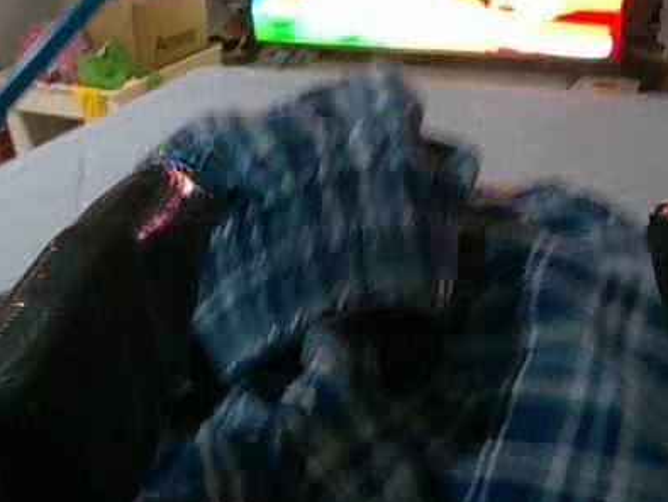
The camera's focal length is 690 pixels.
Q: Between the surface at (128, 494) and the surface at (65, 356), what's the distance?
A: 2.3 centimeters
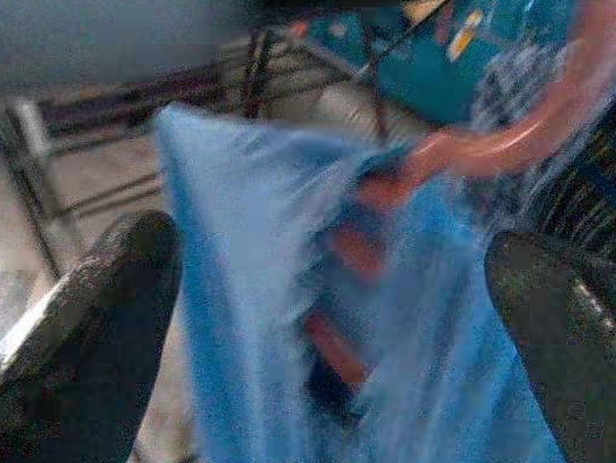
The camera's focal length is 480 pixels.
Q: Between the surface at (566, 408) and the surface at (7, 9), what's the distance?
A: 10.1 centimeters
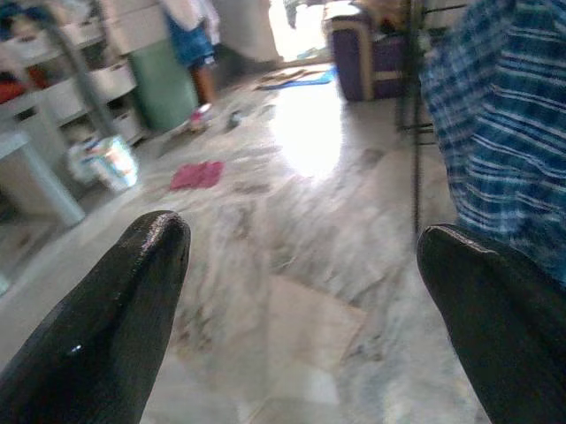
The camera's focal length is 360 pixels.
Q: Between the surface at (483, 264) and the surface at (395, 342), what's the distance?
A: 90.7 centimeters
